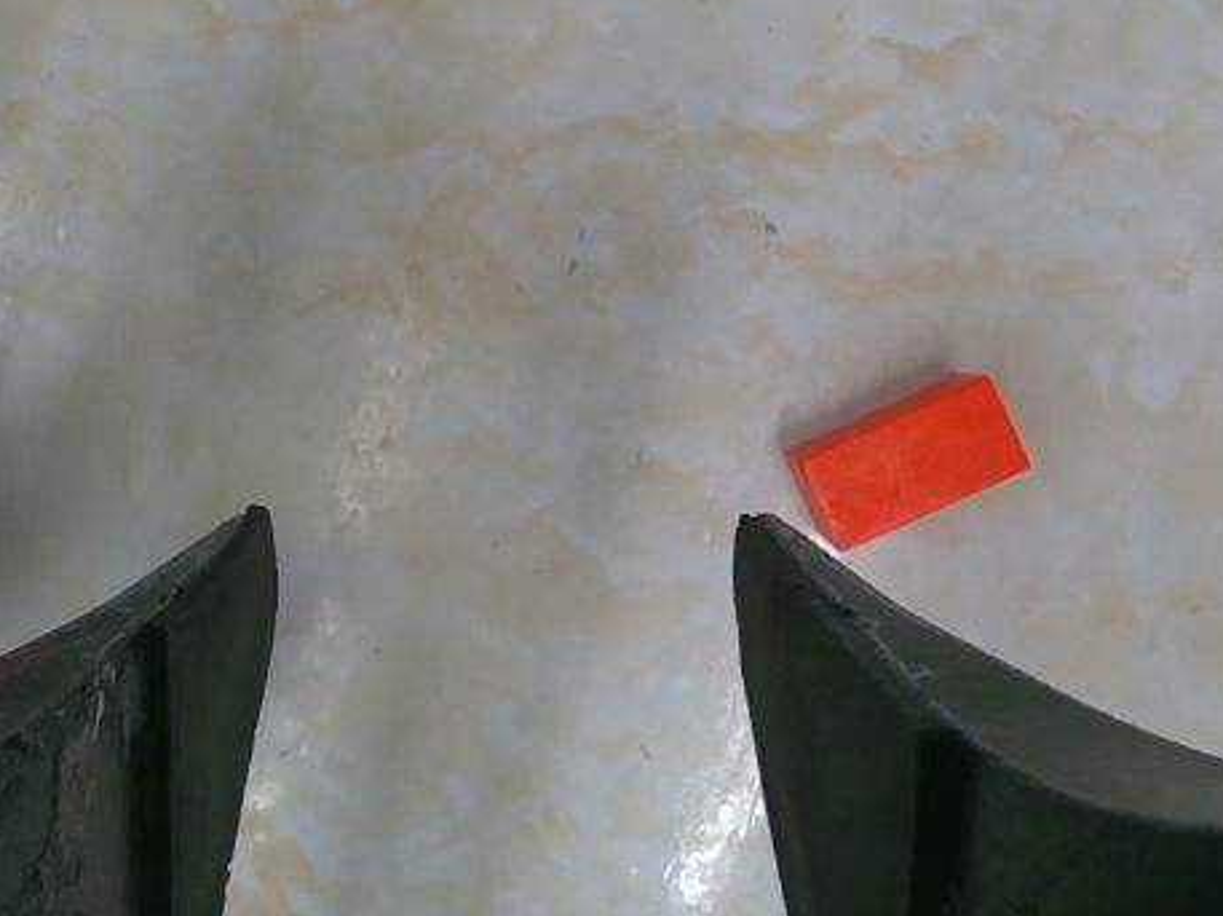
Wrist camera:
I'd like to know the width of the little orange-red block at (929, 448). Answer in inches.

1.1 inches

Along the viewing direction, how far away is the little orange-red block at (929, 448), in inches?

10.9 inches

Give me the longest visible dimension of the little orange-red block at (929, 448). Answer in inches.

2.0 inches

